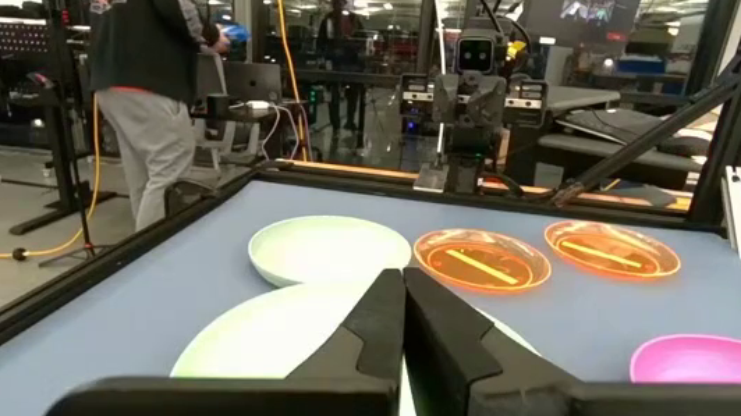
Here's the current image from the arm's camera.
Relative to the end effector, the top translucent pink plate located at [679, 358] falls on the right.
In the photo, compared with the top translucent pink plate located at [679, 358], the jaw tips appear higher.
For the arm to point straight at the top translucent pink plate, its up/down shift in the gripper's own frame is 7.0 inches down.
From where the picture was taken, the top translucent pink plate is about 13.9 inches away.
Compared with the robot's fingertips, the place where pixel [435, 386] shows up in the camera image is lower.
